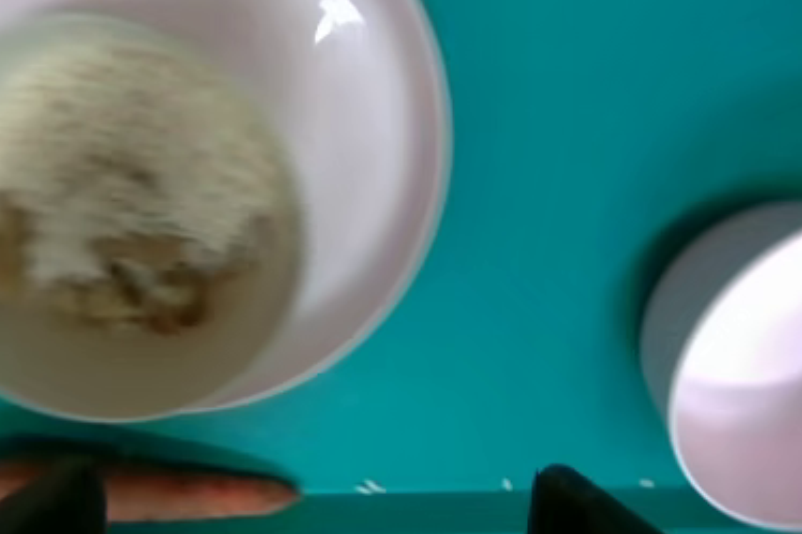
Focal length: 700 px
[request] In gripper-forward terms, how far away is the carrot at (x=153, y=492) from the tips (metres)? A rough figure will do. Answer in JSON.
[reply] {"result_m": 0.13}
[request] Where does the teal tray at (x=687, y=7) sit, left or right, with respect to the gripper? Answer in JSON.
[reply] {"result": "right"}
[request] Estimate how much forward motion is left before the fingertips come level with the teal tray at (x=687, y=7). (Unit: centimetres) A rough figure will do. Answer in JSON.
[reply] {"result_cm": 17}
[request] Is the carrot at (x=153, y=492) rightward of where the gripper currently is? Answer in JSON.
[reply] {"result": false}
